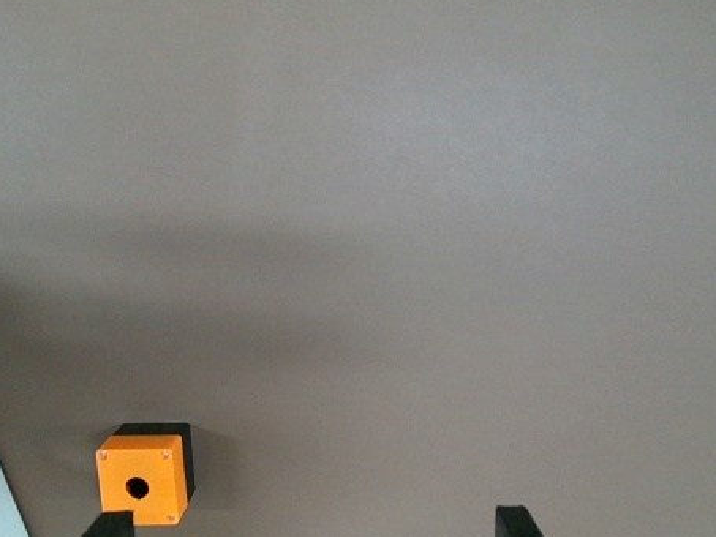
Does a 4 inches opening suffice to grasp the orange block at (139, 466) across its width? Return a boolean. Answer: True
